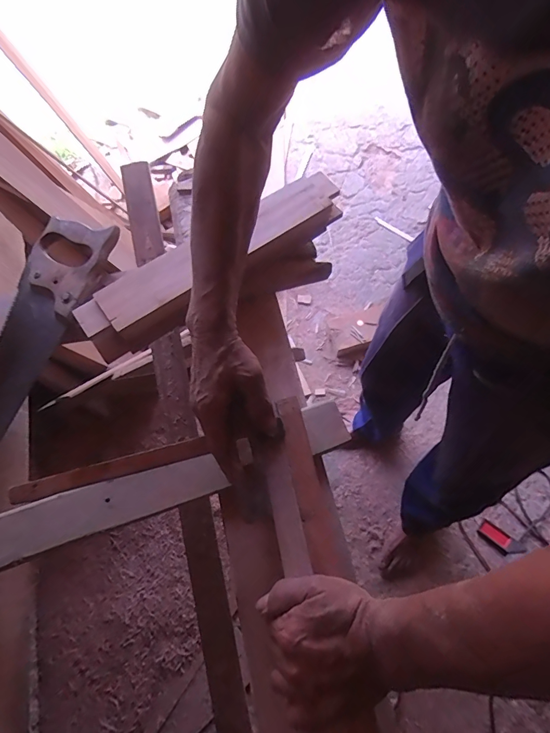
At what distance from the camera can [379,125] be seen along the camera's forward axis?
179.2cm

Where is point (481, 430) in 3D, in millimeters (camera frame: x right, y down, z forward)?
(300, 93, 578)

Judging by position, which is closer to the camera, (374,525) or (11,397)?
(11,397)

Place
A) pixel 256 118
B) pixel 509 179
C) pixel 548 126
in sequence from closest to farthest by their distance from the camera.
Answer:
pixel 548 126
pixel 509 179
pixel 256 118

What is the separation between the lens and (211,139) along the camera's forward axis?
1.248 feet

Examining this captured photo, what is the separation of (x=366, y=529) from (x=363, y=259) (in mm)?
957

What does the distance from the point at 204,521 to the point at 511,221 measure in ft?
2.035

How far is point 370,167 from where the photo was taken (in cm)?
171.0

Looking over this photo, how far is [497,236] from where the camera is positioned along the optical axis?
29.5 cm

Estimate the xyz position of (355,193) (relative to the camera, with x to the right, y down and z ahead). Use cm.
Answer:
(33.6, -71.8, 164.9)

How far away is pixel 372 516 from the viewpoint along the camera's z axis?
1125 mm

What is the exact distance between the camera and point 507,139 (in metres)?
0.226

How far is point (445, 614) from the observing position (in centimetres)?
26.5

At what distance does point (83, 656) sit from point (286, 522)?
0.909m

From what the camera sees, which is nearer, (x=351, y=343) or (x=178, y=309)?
(x=178, y=309)

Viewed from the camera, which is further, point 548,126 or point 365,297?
point 365,297

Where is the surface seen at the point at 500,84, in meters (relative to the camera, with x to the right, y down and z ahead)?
(0.114, -0.142, 0.200)

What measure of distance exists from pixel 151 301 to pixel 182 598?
0.852 meters

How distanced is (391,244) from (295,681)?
147.5 cm

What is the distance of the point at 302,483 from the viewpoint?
42.2cm

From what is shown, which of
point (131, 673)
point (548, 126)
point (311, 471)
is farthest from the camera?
point (131, 673)

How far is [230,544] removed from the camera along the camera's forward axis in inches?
18.66

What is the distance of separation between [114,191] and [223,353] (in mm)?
1601
